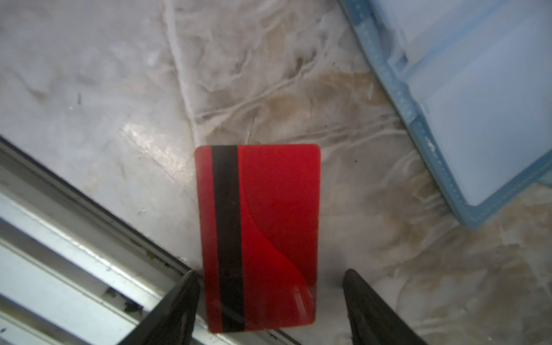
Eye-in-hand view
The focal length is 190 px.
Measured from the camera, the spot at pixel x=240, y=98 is 8 cm away.
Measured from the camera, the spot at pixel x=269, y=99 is 8 cm away.
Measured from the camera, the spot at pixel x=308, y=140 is 8 cm away.
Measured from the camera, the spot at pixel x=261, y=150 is 8 cm away.
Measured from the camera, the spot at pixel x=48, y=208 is 8 cm away.
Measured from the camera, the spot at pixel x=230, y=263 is 9 cm away.
